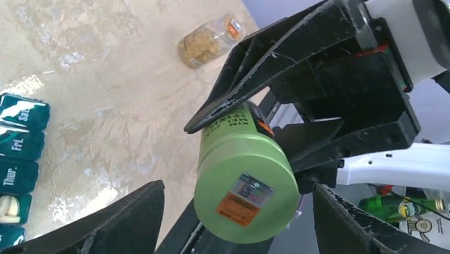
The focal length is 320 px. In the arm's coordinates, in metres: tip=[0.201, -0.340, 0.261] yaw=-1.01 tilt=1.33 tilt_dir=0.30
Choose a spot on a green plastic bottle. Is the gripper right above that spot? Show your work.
Green plastic bottle: at (246, 197)
Going straight down, the gripper lands at: (237, 187)
Gap right in the picture ≈ 0.003 m
Gap up in the picture ≈ -0.004 m
Picture right, in the arm's axes = (cos(yaw), sin(yaw)) = (cos(-1.01), sin(-1.01)) = (0.532, -0.847)
Picture up, in the arm's axes = (-sin(yaw), cos(yaw)) = (0.847, 0.532)
Move = gap right × picture right + gap up × picture up = 0.003 × (0.532, -0.847) + (-0.004) × (0.847, 0.532) = (-0.002, -0.005) m
Goal = tip + move = (0.201, -0.340) + (-0.002, -0.005) = (0.199, -0.345) m
Distance to move = √((-0.002)² + (-0.005)²) = 0.005 m
Lined up (within 0.02 m)? 0.005 < 0.02, so yes
